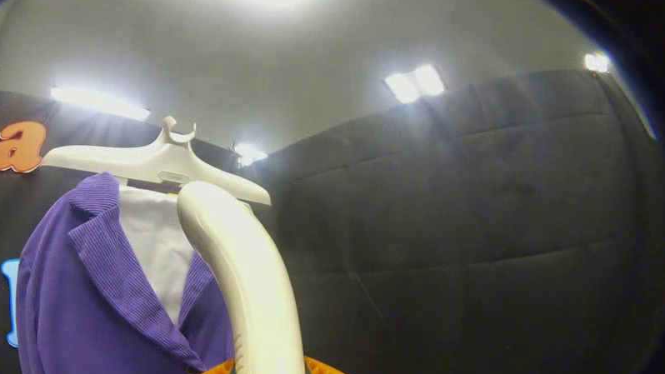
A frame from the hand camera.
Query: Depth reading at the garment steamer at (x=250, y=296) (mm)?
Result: 99 mm
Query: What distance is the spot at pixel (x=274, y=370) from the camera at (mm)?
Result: 80 mm
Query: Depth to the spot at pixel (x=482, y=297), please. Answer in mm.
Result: 528 mm
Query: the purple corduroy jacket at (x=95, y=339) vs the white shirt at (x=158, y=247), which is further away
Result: the white shirt
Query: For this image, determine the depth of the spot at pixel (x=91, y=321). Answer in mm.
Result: 158 mm
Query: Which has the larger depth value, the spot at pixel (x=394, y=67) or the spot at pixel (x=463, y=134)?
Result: the spot at pixel (x=394, y=67)
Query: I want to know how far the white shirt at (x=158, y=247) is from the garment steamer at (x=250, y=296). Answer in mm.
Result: 245 mm
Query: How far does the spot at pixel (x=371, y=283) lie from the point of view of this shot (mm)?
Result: 685 mm
